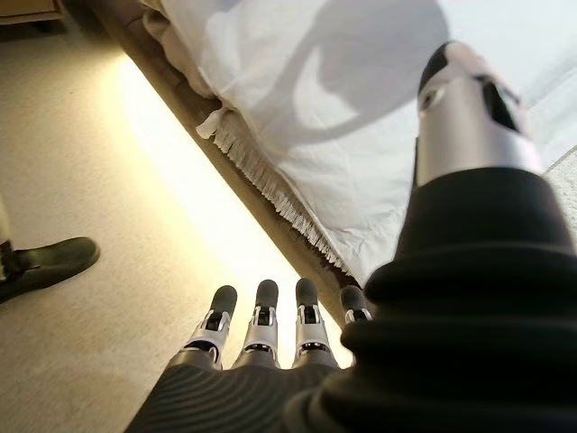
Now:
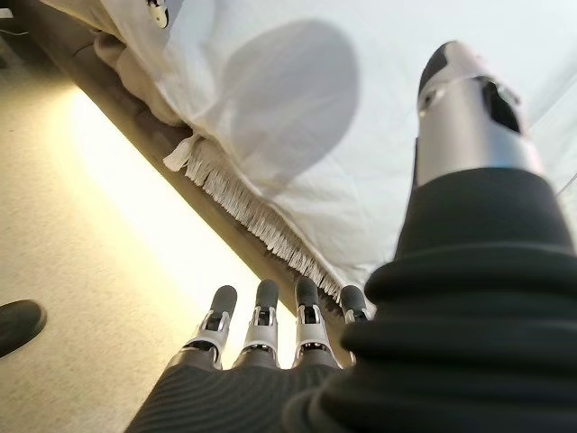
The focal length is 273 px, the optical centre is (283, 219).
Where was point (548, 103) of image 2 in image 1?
[542, 93]
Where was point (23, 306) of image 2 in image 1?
[82, 241]
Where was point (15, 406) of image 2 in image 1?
[75, 314]
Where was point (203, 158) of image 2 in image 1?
[229, 129]
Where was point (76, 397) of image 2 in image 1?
[120, 313]
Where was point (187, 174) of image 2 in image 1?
[215, 142]
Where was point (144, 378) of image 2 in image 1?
[173, 307]
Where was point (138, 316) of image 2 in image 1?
[170, 258]
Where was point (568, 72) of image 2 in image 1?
[567, 64]
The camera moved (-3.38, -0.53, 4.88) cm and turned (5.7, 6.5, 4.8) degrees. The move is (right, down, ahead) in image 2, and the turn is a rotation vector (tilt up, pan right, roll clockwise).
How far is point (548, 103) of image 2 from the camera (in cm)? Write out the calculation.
Match in image 1: (542, 93)
Lens distortion: small
With the camera's turn undone = (542, 93) rotated by (-5.7, -6.5, -4.8) degrees = (472, 117)
Parallax in x = 472 − 548 = -76 px
Pixels from centre = 472 − 283 = 189 px
Depth = (focal length × move right − pixels from centre × move ahead) / parallax = (273 × (-3.38) − 189 × 4.88) / (-76) = (-922.74 − 922.32) / (-76) = -1845.06 / (-76) = 24.3 cm
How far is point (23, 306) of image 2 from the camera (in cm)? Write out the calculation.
Match in image 1: (82, 241)
Lens distortion: small
With the camera's turn undone = (82, 241) rotated by (-5.7, -6.5, -4.8) degrees = (30, 292)
Parallax in y = 292 − 306 = -14 px
Pixels from centre = 292 − 219 = 73 px
Depth = (focal length × move down − pixels from centre × move ahead) / parallax = (273 × (-0.53) − 73 × 4.88) / (-14) = (-144.69 − 356.24) / (-14) = -500.93 / (-14) = 35.8 cm
